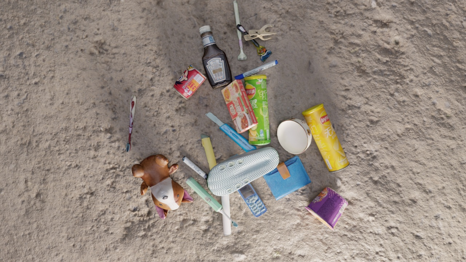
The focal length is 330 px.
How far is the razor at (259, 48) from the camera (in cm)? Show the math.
Opposite edges: (237, 24), (265, 61)
Actual span across the line of sight ~ 14.6 cm
Span in the image = sqrt((265 - 237)**2 + (61 - 24)**2) = 46 px
Distance = focal length * actual span / span in the image = 330 * 14.6 / 46 = 104.7 cm
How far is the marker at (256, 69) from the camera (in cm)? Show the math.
Opposite edges: (235, 79), (277, 61)
Actual span across the line of sight ~ 14.8 cm
Span in the image = sqrt((277 - 235)**2 + (79 - 61)**2) = 46 px
Distance = focal length * actual span / span in the image = 330 * 14.8 / 46 = 106.2 cm
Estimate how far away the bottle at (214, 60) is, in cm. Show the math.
Opposite edges: (204, 25), (222, 87)
Actual span across the line of sight ~ 20.2 cm
Span in the image = sqrt((222 - 204)**2 + (87 - 25)**2) = 65 px
Distance = focal length * actual span / span in the image = 330 * 20.2 / 65 = 102.6 cm
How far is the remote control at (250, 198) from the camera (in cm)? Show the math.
Opposite edges: (243, 186), (262, 214)
Actual span across the line of sight ~ 11.1 cm
Span in the image = sqrt((262 - 243)**2 + (214 - 186)**2) = 34 px
Distance = focal length * actual span / span in the image = 330 * 11.1 / 34 = 107.7 cm
